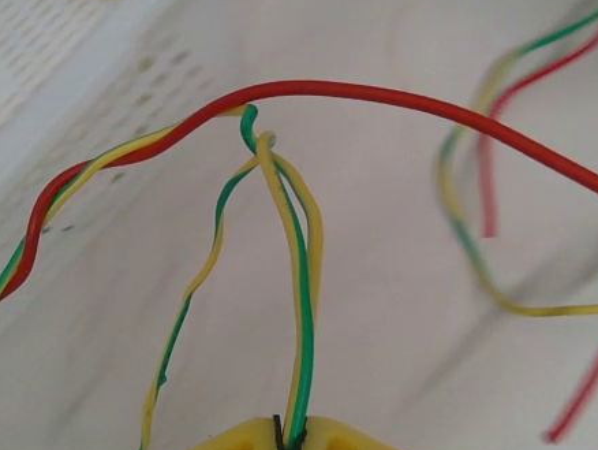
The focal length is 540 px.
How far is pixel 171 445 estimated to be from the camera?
216mm

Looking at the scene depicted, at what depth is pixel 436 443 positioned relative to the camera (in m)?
0.19

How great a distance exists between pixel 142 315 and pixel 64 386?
0.05 m

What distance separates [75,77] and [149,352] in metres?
0.13

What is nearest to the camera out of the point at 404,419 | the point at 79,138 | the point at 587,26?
the point at 79,138

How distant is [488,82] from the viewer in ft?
0.72

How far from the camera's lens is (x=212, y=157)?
0.25 metres

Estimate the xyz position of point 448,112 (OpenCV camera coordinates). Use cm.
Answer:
(6.0, -4.5, 21.9)

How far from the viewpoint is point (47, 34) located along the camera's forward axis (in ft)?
0.97

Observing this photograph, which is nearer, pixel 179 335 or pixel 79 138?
pixel 79 138

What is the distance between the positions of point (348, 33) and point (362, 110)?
39 mm

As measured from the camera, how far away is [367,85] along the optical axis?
0.773 ft

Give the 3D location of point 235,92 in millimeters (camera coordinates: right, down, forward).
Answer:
(-28, -58, 237)

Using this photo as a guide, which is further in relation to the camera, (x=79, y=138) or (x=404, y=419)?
(x=404, y=419)

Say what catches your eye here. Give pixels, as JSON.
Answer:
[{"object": "looped yellow-green strand", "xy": [307, 318]}, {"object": "red strand", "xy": [391, 96]}]

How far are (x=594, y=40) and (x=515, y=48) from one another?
0.093 ft

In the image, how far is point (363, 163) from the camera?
0.23 meters

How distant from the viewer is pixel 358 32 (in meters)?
0.24
